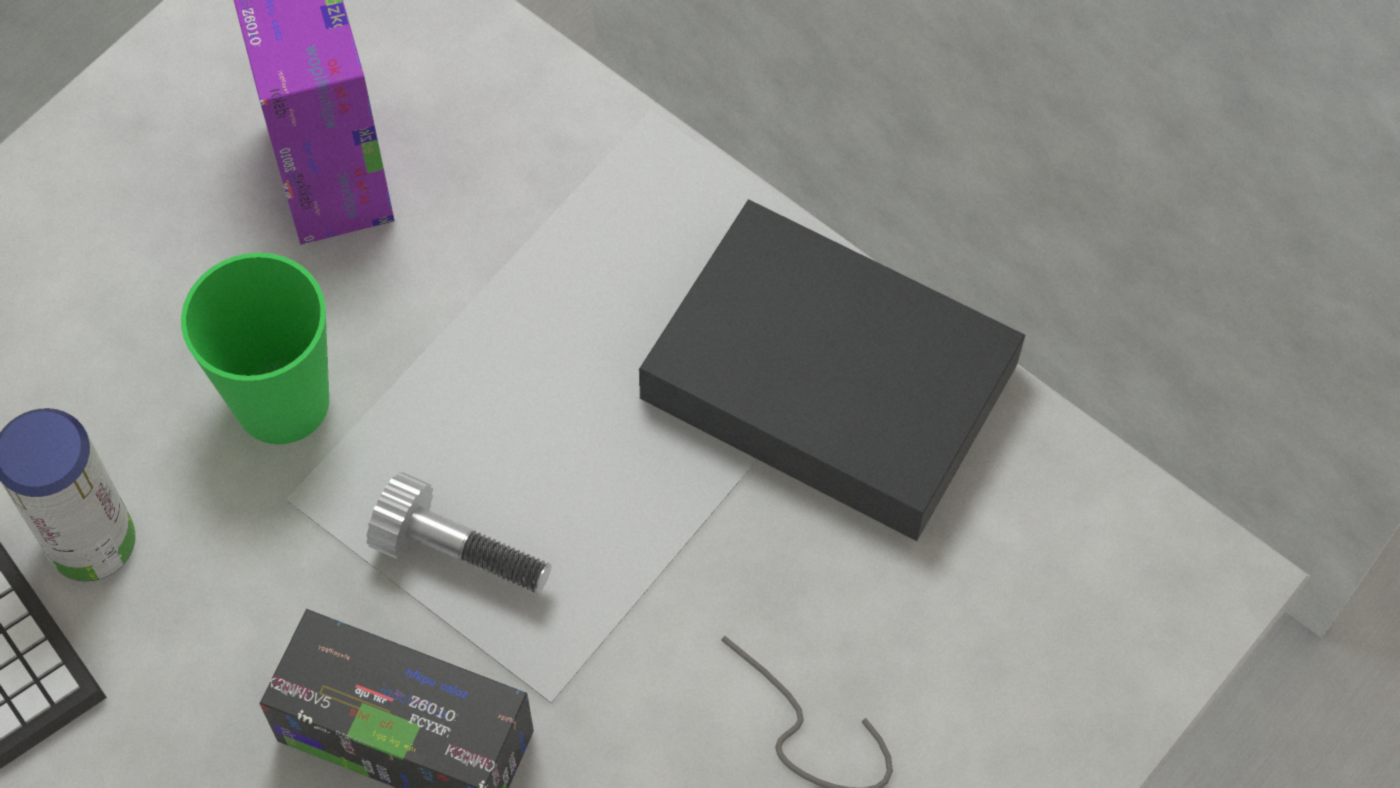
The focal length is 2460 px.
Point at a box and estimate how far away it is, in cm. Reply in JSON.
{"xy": [394, 710], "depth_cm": 134.3}
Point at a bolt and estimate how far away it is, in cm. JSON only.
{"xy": [416, 522], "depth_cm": 142.8}
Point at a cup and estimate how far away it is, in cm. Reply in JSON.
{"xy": [259, 337], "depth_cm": 148.2}
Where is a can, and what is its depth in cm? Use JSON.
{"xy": [65, 494], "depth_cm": 133.9}
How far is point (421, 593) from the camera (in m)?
1.445
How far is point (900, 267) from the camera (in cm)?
216.6
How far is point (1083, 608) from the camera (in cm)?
144.6
